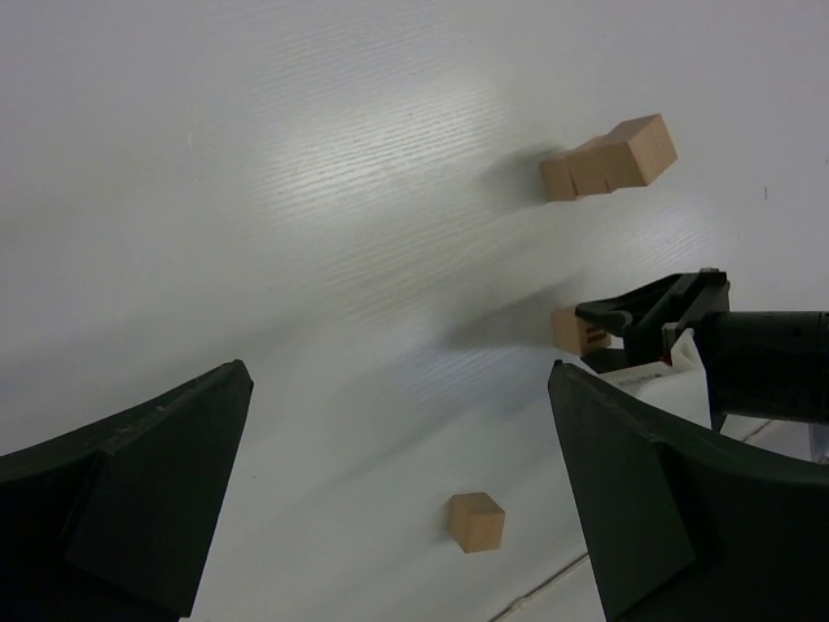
**How far is the tower from the fingertips along the camera's axes (x forward, y right, z up)? Express x, y, z in cm as the signed offset from the fingertips to it.**
14.8, 11.9, 11.0

